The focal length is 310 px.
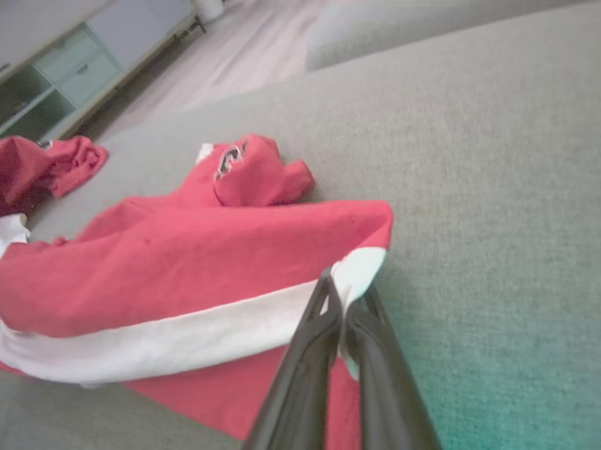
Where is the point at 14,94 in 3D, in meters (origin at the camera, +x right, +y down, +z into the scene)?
(-1.494, -0.686, 1.790)

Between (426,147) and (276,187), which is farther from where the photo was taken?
(426,147)

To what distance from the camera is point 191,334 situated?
0.445 feet

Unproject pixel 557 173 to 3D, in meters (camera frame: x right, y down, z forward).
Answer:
(0.123, -0.026, 0.134)

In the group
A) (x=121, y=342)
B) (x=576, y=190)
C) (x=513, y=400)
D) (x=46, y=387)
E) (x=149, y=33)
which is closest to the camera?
(x=513, y=400)

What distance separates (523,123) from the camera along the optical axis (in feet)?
0.534

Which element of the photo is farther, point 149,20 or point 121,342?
point 149,20

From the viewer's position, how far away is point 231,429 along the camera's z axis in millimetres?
133

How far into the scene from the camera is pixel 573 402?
8.5 centimetres

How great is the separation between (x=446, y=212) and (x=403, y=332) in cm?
6.5

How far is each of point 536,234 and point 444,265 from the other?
0.042m

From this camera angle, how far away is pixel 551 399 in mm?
88

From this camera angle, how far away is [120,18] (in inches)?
86.19

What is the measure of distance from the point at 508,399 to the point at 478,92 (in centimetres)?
18.8

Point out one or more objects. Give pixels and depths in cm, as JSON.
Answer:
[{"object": "pale cabinet", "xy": [58, 69], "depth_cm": 187.9}]

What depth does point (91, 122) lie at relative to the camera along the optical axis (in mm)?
2386

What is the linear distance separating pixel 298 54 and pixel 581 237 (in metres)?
1.662

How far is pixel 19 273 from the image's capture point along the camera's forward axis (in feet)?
0.564
